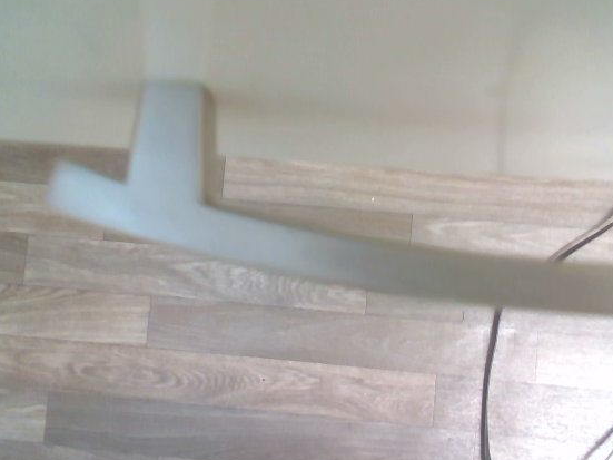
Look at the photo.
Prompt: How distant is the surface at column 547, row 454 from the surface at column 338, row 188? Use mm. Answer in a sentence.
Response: It's about 420 mm.

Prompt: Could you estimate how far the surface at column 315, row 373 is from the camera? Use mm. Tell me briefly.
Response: About 864 mm from the camera.

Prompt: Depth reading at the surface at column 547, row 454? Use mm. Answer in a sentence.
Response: I'd say 842 mm.

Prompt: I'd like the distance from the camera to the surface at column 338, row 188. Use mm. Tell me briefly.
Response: Around 868 mm.

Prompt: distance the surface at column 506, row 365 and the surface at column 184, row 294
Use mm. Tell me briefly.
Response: About 419 mm.

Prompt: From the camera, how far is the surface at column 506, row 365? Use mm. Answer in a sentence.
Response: I'd estimate 849 mm.

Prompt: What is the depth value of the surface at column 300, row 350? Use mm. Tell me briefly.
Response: 866 mm from the camera.

